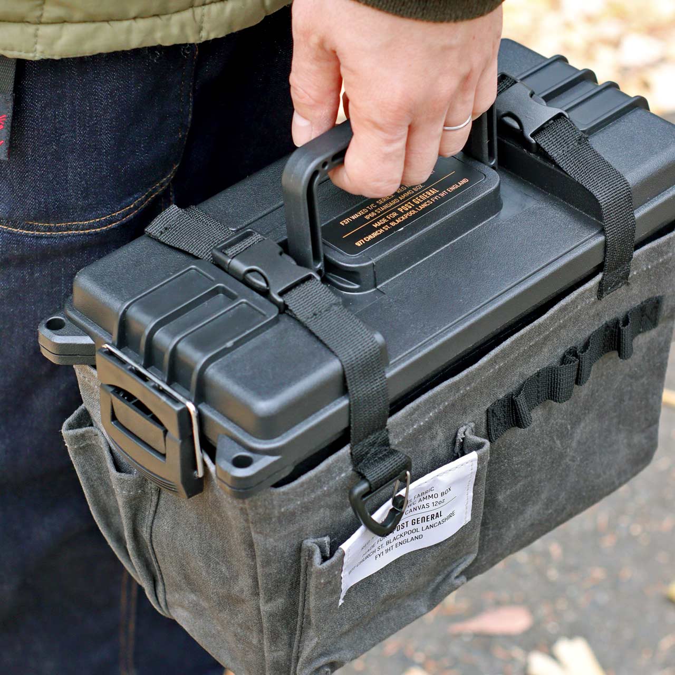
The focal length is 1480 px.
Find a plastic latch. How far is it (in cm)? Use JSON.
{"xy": [150, 422], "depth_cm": 71.2}
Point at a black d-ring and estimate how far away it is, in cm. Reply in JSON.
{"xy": [393, 511], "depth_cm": 74.6}
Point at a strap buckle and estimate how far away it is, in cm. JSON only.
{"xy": [261, 266], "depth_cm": 72.4}
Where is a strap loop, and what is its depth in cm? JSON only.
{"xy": [578, 169], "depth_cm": 78.4}
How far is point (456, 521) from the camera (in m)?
0.799
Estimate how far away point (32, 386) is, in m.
0.856
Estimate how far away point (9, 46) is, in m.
0.722
